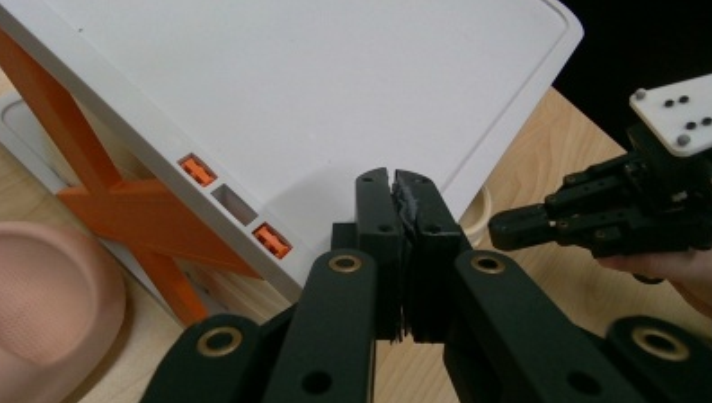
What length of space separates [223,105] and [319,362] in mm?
89

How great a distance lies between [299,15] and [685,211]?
0.247 metres

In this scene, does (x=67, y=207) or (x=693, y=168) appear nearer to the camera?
(x=693, y=168)

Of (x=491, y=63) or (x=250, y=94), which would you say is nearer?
(x=250, y=94)

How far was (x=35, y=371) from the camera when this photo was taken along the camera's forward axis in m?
0.170

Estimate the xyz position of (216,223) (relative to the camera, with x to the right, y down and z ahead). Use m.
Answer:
(-0.036, 0.006, 0.101)

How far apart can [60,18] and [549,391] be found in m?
0.144

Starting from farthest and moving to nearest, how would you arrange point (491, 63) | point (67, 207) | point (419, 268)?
point (67, 207), point (491, 63), point (419, 268)

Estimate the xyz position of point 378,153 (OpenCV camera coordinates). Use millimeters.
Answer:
(7, -16, 128)

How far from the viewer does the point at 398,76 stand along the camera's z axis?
151mm

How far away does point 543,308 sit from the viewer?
61 millimetres

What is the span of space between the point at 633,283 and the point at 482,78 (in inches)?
13.53

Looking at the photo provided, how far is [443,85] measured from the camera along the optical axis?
0.158 metres

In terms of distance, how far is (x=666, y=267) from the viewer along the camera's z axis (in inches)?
9.88

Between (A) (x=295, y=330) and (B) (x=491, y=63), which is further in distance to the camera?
(B) (x=491, y=63)

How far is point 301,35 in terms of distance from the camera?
0.468 feet

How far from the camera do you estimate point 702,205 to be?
23.1 centimetres

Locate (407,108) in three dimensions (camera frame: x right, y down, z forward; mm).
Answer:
(19, -34, 144)

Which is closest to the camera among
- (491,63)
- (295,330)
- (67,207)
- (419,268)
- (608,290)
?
(295,330)

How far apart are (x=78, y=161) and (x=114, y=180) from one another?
16mm

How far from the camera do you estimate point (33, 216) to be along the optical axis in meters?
0.236

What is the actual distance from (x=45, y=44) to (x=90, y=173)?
0.197ft

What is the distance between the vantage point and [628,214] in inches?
9.68
